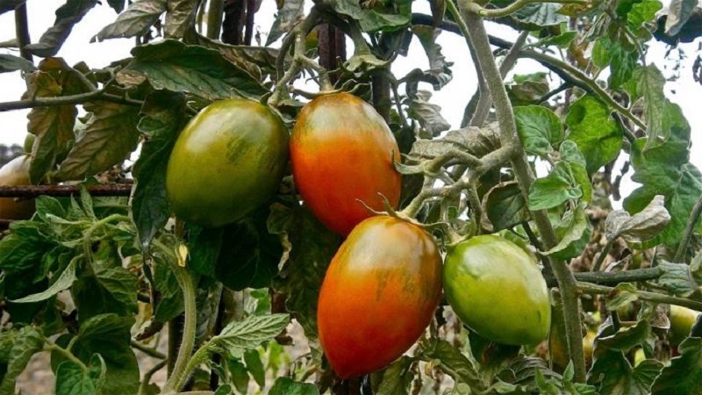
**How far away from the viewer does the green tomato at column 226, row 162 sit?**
I'd estimate 530 mm.

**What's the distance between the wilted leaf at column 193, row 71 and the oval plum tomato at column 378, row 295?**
Looks like 154 mm.

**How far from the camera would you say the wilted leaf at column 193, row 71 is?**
Depth: 571 mm.

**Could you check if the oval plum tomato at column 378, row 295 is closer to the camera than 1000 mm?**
yes

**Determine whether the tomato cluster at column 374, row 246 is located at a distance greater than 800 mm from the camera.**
no

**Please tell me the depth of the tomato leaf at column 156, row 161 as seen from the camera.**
Around 568 mm.

